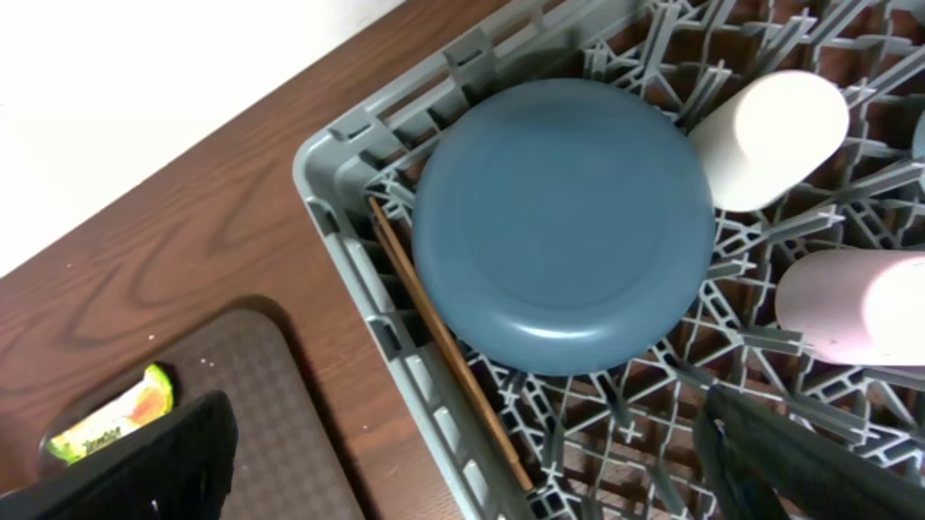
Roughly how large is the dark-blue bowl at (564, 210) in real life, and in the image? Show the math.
Real span ≈ 17.8 cm
Edges: (414, 227), (713, 227)
Apparent span = 713 − 414 = 299 px
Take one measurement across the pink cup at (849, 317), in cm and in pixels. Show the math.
Real span ≈ 6.6 cm
Edges: (849, 250), (849, 363)
Apparent span = 363 − 250 = 113 px
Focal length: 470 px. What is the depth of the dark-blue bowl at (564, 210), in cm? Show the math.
Distance = focal length × real span ÷ apparent span = 470 × 17.8 ÷ 299 = 28.0 cm
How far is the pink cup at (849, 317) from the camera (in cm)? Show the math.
Distance = focal length × real span ÷ apparent span = 470 × 6.6 ÷ 113 = 27.5 cm
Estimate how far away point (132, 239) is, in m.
0.48
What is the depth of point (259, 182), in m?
0.45
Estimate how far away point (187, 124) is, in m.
0.44
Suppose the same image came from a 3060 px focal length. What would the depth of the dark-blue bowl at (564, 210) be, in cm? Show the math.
Distance = focal length × real span ÷ apparent span = 3060 × 17.8 ÷ 299 = 182.2 cm
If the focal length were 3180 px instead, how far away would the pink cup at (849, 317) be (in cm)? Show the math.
Distance = focal length × real span ÷ apparent span = 3180 × 6.6 ÷ 113 = 185.7 cm
